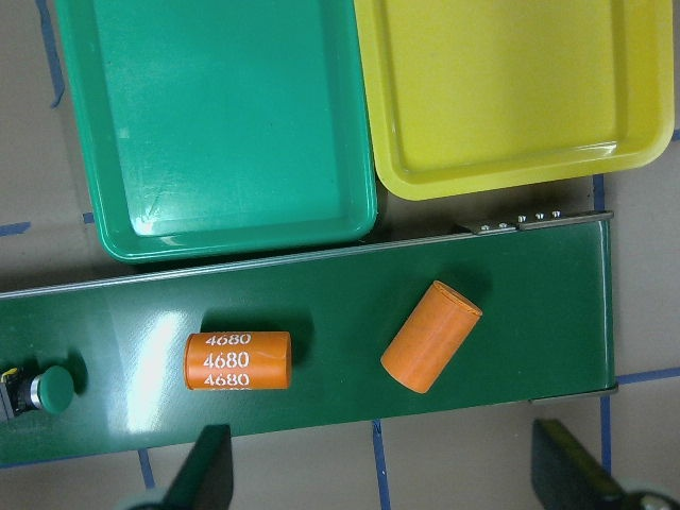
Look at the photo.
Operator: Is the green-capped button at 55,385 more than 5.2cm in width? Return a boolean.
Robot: false
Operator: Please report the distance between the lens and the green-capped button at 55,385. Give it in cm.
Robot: It's about 40.4cm away.
